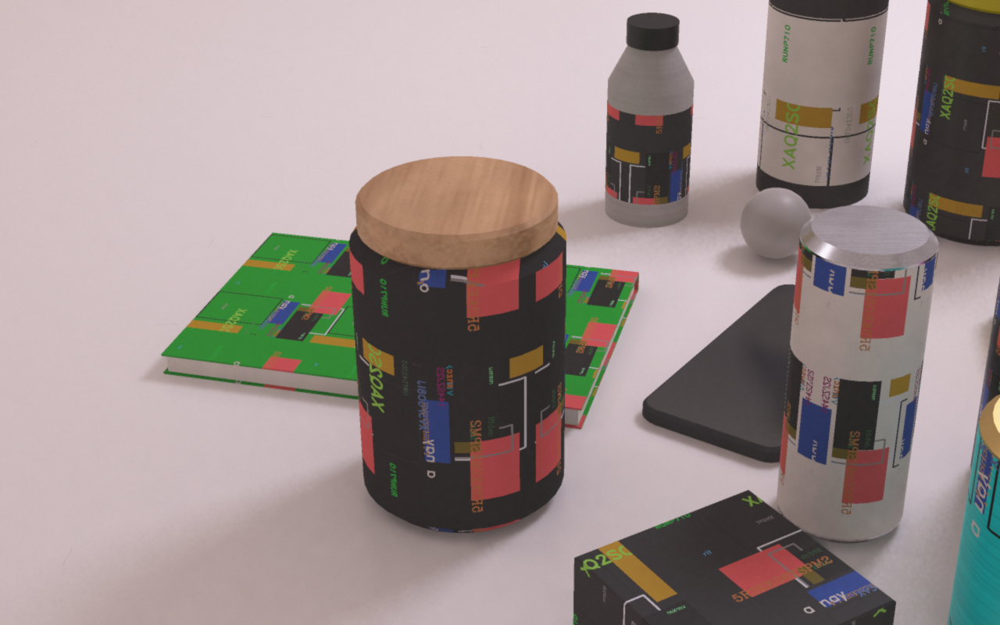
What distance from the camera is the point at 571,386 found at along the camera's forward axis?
0.75 meters

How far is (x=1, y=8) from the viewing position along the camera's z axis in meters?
1.32

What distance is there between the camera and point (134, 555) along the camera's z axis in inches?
25.71

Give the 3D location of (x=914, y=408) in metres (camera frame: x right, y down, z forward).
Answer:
(0.167, 0.039, 0.634)

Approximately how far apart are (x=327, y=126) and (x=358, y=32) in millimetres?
205

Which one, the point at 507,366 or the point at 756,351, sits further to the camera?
the point at 756,351

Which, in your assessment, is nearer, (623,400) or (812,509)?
(812,509)

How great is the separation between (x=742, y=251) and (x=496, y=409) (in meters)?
0.31

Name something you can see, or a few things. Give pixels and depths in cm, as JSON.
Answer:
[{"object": "can", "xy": [855, 370], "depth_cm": 61.2}, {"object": "ball", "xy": [774, 222], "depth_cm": 86.6}]

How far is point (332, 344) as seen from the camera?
78.6cm

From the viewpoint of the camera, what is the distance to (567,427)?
0.74m

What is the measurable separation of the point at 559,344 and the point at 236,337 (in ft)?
0.70

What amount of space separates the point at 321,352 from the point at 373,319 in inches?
6.21

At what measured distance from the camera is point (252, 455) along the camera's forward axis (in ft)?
2.36

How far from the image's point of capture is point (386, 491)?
66.4 cm

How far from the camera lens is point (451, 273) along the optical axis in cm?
60.5

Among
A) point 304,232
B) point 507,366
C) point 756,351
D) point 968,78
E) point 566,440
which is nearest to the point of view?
point 507,366

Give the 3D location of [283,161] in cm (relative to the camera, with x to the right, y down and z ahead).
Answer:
(-14.1, -9.9, 102.5)
